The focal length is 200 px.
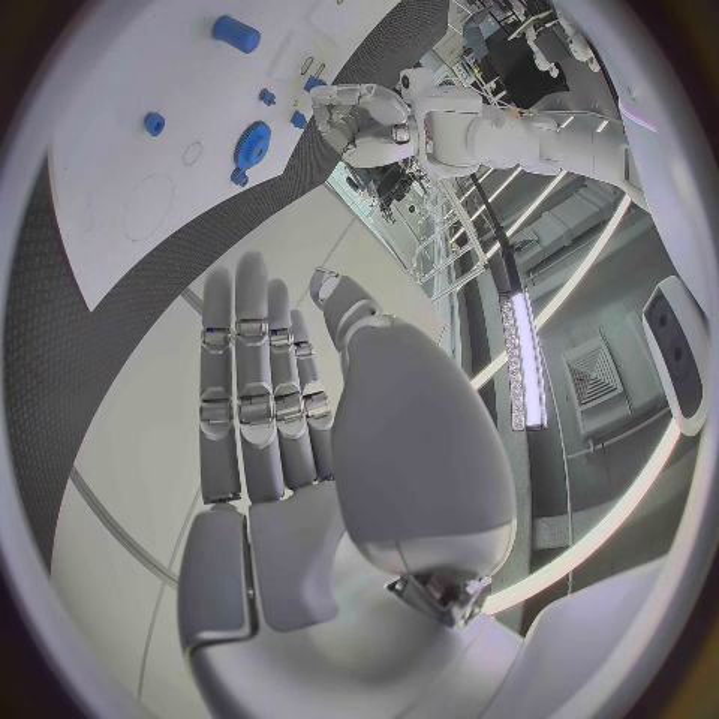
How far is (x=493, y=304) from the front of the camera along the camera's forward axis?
102.38 inches

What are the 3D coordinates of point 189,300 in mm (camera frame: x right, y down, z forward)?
(-726, -212, 714)

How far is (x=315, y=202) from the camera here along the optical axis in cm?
116.9

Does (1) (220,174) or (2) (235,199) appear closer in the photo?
(1) (220,174)

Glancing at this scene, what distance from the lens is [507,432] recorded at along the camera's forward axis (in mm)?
1885

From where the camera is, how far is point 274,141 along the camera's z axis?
0.248 meters

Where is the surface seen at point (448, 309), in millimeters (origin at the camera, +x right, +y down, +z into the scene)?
(1484, -628, 2905)

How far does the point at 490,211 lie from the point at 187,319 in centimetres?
129.9

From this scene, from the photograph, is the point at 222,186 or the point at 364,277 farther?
the point at 364,277

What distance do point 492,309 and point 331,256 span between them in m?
2.580

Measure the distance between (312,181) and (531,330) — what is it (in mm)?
830

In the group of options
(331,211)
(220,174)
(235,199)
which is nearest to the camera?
(220,174)

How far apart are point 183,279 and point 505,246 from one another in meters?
0.960

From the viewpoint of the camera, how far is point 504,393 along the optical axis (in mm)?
2083

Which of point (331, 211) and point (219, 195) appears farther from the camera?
point (331, 211)

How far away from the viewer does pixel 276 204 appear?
472 mm

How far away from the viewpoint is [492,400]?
2.211 metres

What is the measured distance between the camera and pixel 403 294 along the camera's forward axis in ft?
4.720

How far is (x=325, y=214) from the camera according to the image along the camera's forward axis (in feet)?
4.083

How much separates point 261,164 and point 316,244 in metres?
1.078

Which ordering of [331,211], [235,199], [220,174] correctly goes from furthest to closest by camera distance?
[331,211] → [235,199] → [220,174]

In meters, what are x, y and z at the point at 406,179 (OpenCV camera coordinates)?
(0.548, -1.476, 1.711)

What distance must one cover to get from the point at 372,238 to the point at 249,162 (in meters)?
1.260
